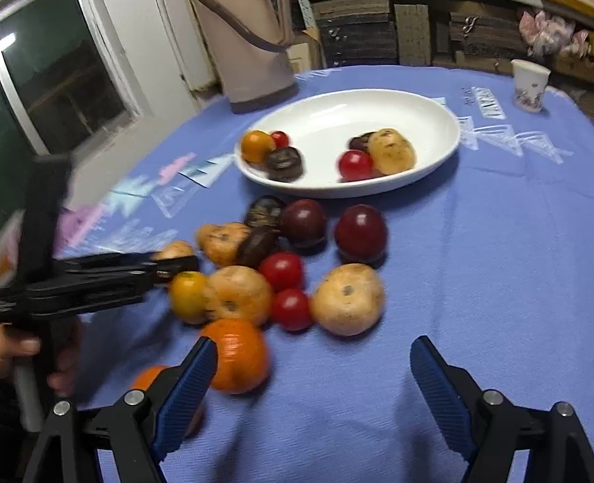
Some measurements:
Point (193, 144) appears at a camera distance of 50 cm.
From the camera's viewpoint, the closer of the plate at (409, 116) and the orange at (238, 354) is the orange.
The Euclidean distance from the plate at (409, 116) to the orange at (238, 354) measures 35 cm.
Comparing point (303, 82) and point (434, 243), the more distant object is point (303, 82).
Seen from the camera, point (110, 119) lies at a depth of 116 cm.
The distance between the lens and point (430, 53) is 104 cm.
